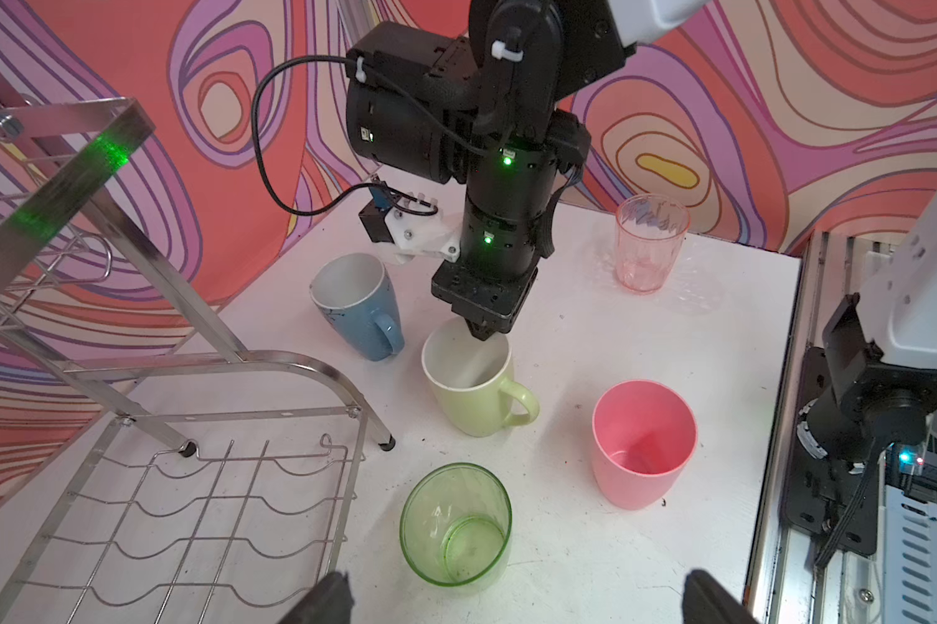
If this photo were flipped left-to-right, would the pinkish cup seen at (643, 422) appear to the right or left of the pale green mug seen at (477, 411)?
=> Left.
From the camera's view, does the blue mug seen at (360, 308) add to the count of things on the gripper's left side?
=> Yes.
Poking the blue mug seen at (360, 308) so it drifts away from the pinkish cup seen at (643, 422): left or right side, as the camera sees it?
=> Right.
